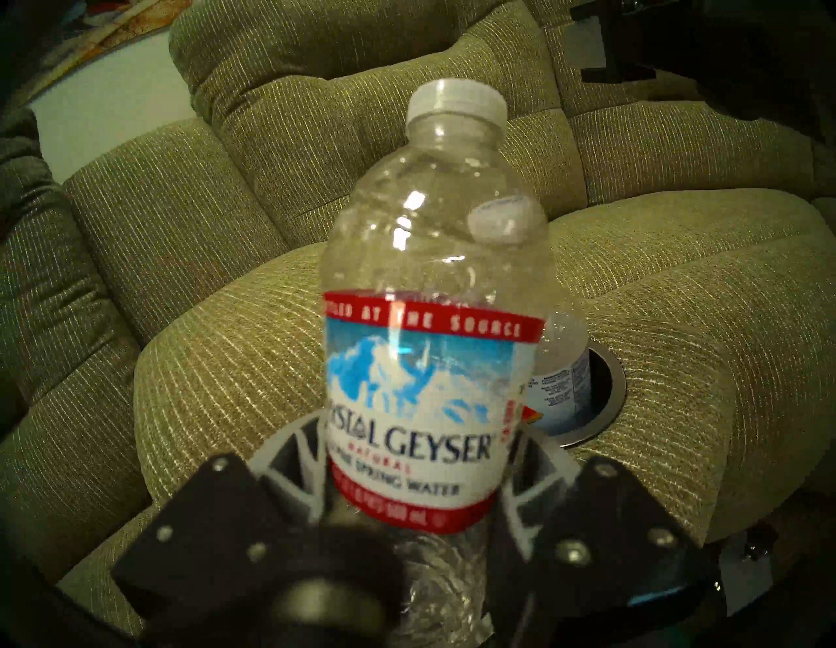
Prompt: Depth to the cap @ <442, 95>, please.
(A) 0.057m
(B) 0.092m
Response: B

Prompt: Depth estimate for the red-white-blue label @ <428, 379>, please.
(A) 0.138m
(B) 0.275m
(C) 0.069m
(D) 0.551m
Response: C

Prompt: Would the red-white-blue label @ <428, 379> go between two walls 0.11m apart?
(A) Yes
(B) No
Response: A

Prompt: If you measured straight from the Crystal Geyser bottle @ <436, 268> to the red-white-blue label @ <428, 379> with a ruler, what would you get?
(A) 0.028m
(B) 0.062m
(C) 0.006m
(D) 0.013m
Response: A

